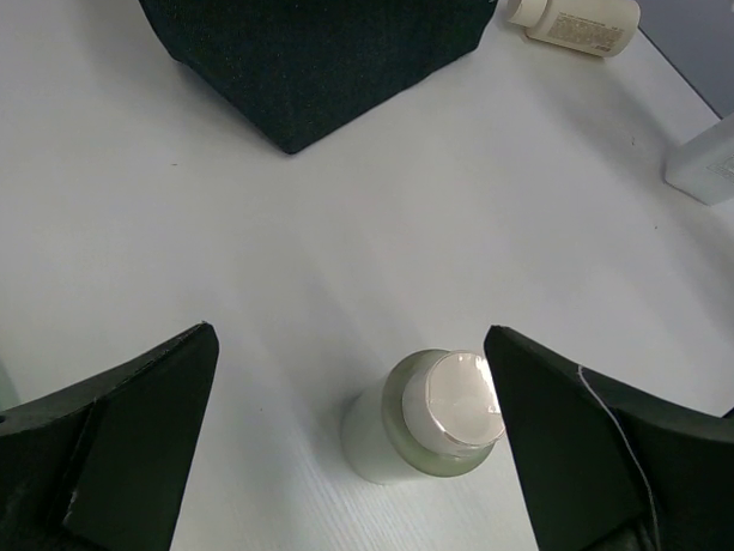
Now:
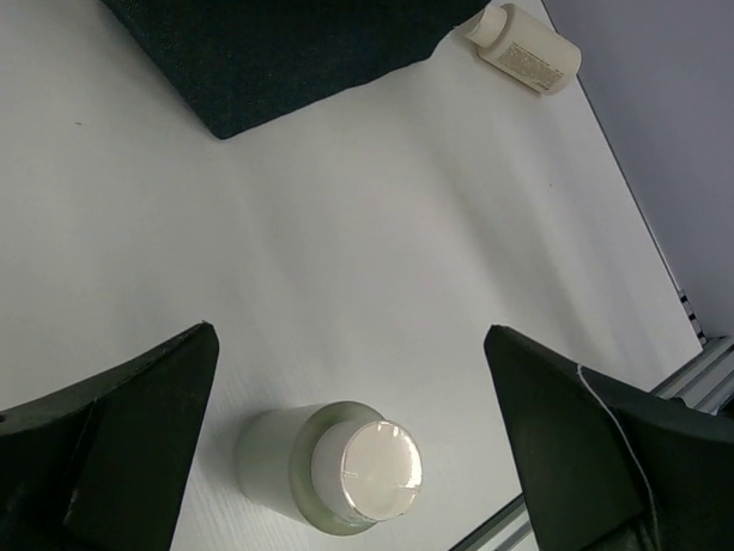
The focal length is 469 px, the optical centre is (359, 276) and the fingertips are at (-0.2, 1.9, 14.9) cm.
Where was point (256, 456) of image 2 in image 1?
[359, 431]
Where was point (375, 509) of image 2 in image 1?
[469, 434]
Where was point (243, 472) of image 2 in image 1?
[352, 451]
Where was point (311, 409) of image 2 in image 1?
[397, 365]
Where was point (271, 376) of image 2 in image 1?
[360, 353]
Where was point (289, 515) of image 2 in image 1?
[399, 476]
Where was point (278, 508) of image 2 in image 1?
[388, 473]
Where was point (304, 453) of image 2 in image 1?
[393, 400]
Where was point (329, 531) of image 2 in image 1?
[441, 474]
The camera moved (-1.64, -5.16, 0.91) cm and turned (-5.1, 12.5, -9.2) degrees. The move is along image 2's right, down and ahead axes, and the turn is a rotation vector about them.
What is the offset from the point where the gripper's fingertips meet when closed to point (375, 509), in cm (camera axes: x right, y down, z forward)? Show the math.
Match in image 1: (469, 434)
Lens distortion: small
With the camera's turn undone = (469, 434) rotated by (5.1, -12.5, 9.2) degrees = (342, 393)
Shift in y = 393 - 509 = -116 px
Pixels from centre = 393 - 276 = 117 px
Depth = (focal length * move down - pixels from centre * move ahead) / shift = (469 * (-5.16) - 117 * 0.91) / (-116) = (-2420.04 - 106.47) / (-116) = -2526.51 / (-116) = 21.8 cm
Right of the camera: about 0.7 cm
Down from the camera: about 11.0 cm
Offset = (right, down, depth) - fingertips = (0.7, 11.0, 21.8) - (-0.2, 1.9, 14.9) = (0.9, 9.1, 6.9) cm
Between the fingers? no
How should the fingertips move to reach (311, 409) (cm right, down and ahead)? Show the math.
Match in image 1: (397, 365)
Lens distortion: small
With the camera's turn undone = (397, 365) rotated by (5.1, -12.5, 9.2) degrees = (283, 320)
Shift in y = 320 - 409 = -89 px
Pixels from centre = 320 - 276 = 44 px
Depth = (focal length * move down - pixels from centre * move ahead) / shift = (469 * (-5.16) - 44 * 0.91) / (-89) = (-2420.04 - 40.04) / (-89) = -2460.08 / (-89) = 27.6 cm
Right of the camera = (x - centre x) * depth / focal length = (311 - 359) * 27.6 / 469 = -2.8 cm
Down from the camera = (y - centre y) * depth / focal length = (409 - 276) * 27.6 / 469 = 7.8 cm
Offset = (right, down, depth) - fingertips = (-2.8, 7.8, 27.6) - (-0.2, 1.9, 14.9) = (-2.6, 5.9, 12.7) cm
Between the fingers? no
